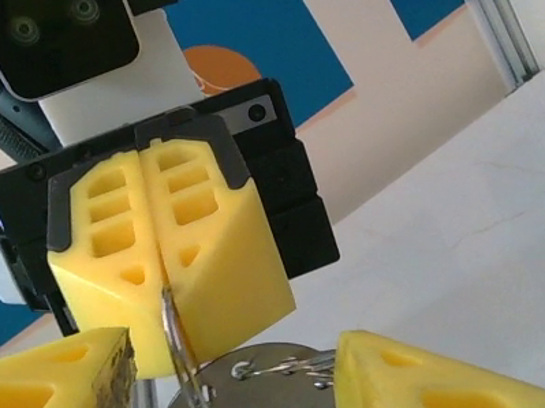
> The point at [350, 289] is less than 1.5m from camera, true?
yes
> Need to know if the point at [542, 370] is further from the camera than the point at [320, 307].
no
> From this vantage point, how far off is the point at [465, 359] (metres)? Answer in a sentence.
The point at [465, 359] appears at a camera distance of 0.509m.
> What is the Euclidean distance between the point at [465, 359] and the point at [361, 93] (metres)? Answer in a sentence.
A string stretched from the point at [465, 359] to the point at [361, 93] would measure 0.421m.
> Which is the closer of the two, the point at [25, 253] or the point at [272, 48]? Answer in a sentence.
Between the point at [25, 253] and the point at [272, 48], the lens is nearest to the point at [25, 253].
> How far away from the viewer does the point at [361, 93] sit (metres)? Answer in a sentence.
Seen from the camera, the point at [361, 93] lies at a depth of 0.798m.
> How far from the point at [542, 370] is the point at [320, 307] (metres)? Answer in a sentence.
The straight-line distance between the point at [320, 307] and the point at [542, 370] is 0.262m.
